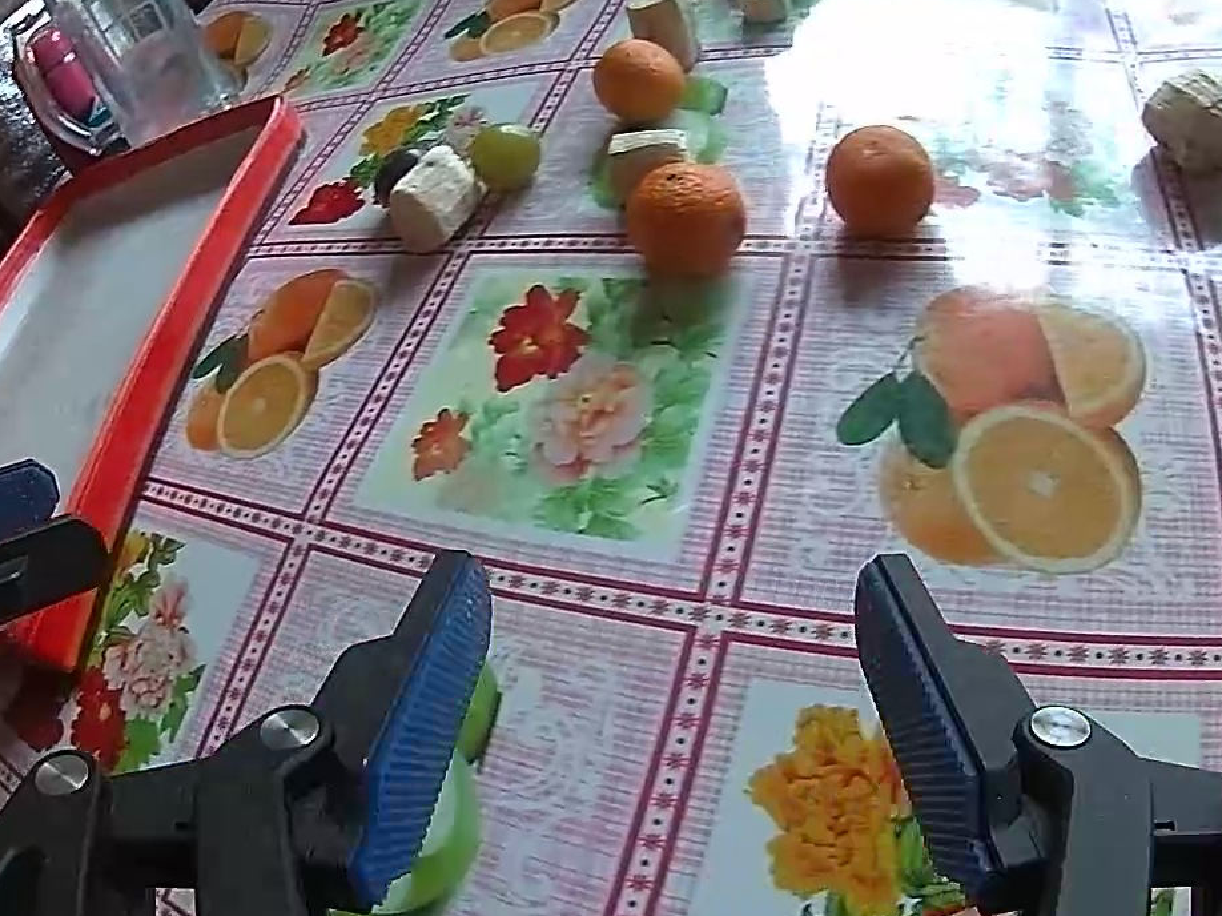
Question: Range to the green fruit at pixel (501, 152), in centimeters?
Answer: 30.1

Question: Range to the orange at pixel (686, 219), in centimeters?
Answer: 23.3

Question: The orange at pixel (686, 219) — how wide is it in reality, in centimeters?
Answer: 3.5

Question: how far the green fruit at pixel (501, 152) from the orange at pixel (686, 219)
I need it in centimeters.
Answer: 10.3

